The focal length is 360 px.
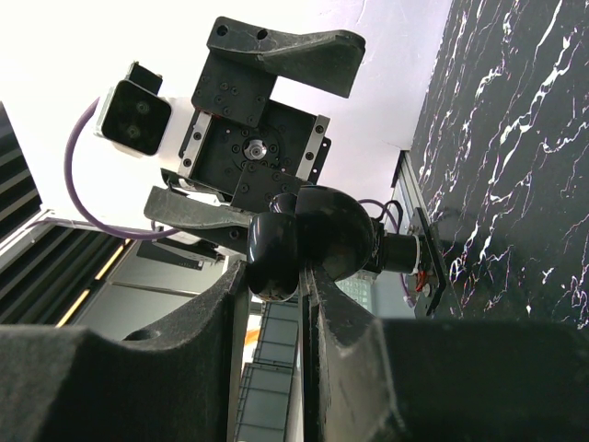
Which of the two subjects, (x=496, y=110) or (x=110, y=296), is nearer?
(x=496, y=110)

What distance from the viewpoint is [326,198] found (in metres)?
0.13

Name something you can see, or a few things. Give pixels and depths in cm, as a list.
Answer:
- black round charging case [308,238]: 12.9 cm

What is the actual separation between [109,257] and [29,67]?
2.80 m

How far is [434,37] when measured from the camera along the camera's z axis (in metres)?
0.65

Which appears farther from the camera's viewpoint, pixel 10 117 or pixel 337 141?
pixel 10 117

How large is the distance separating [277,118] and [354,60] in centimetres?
9.0

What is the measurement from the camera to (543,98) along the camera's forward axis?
309 mm

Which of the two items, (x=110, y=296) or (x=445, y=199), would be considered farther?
(x=110, y=296)

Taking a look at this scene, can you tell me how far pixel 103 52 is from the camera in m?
0.74

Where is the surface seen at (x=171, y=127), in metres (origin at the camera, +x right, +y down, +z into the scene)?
(-0.090, -0.070, 0.262)

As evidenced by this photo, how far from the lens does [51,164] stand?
918mm

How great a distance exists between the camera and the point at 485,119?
0.41 metres

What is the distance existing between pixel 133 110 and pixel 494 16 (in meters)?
0.43

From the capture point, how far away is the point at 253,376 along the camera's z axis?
2499mm

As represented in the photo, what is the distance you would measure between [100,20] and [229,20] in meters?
0.64

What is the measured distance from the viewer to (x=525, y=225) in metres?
0.31

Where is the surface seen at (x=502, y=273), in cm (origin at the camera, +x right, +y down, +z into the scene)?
(19.5, 4.7, 33.9)
